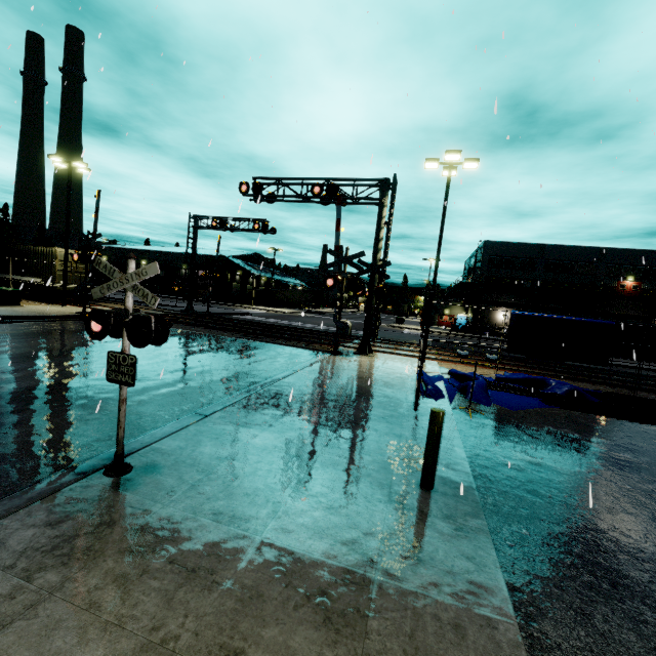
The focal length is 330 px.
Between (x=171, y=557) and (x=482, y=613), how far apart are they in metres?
2.91

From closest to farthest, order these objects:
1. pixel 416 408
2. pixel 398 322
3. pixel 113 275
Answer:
pixel 113 275, pixel 416 408, pixel 398 322

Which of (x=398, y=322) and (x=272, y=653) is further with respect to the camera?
(x=398, y=322)

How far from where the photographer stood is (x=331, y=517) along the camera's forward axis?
13.1 ft

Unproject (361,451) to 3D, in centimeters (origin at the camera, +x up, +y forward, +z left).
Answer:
(-221, 586, -60)

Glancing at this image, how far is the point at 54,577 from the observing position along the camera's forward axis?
2807 millimetres

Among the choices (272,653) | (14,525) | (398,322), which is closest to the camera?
(272,653)

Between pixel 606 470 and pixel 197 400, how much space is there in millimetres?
9083

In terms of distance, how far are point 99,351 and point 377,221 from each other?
13.3 metres

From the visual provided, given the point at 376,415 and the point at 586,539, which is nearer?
the point at 586,539

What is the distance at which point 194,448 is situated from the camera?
5.29 metres

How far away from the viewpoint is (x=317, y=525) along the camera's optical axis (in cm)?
382

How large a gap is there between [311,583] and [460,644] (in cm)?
130

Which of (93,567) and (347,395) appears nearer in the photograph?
(93,567)

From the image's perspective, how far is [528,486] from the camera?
559 cm

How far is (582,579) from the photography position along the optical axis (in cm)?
365

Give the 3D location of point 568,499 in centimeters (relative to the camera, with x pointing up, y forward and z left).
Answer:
(-278, 530, -389)

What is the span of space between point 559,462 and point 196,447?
23.1ft

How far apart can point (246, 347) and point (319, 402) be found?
29.8ft

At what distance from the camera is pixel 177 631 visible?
2.48 meters

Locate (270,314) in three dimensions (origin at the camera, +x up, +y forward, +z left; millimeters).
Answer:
(1889, 44781, 7907)

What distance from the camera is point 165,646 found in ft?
7.80

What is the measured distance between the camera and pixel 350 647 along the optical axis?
252 cm
